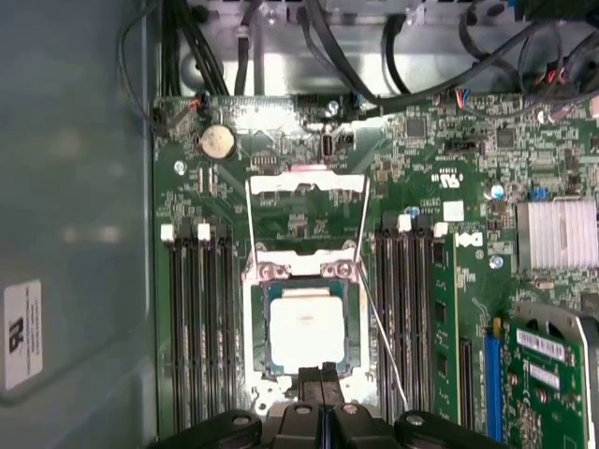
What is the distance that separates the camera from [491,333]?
0.230 m

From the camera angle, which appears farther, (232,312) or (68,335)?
(232,312)

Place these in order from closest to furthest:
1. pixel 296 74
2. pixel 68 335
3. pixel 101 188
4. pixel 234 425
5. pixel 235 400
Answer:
pixel 234 425
pixel 68 335
pixel 101 188
pixel 235 400
pixel 296 74

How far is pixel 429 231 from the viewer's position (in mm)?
221

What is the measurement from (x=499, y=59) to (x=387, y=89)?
69 millimetres

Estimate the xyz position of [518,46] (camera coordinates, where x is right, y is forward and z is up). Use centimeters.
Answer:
(14.4, 24.1, 11.9)

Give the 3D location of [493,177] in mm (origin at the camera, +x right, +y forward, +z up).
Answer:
(124, 234, 32)

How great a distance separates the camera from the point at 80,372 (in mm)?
144

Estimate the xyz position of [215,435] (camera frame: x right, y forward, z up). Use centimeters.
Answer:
(-2.0, 9.1, -5.1)

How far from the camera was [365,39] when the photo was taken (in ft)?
0.809

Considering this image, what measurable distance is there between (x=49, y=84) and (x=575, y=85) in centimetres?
28.5

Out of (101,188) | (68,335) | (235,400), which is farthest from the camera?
(235,400)

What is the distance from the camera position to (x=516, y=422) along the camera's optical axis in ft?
0.669

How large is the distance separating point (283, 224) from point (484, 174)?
0.131 m

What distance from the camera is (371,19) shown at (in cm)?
24.8

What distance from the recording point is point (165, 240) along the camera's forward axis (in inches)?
8.24

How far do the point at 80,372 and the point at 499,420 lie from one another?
0.225 metres

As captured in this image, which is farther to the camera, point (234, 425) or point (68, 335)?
point (68, 335)

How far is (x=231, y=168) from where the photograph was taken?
22.7cm

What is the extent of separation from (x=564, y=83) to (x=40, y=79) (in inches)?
11.01

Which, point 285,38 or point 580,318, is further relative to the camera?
point 285,38

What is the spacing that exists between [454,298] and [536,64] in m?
0.172

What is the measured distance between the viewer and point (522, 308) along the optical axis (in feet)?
0.668
